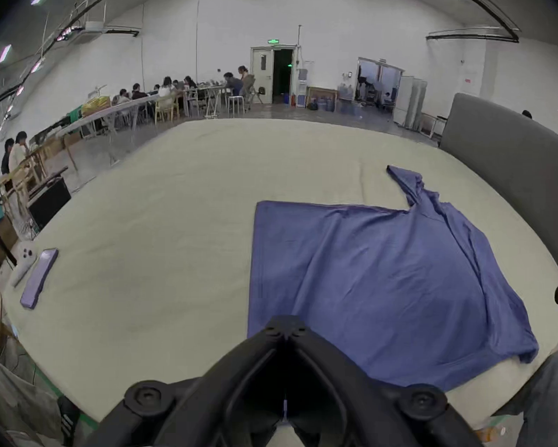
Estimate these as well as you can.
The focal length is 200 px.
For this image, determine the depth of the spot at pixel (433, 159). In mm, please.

846 mm

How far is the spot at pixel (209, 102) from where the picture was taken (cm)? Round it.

439 cm

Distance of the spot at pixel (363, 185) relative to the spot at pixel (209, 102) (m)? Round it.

5.35 m

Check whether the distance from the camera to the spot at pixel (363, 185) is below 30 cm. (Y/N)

N

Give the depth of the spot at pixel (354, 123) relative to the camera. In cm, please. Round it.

458 cm

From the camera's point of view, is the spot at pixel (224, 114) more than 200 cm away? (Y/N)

Y

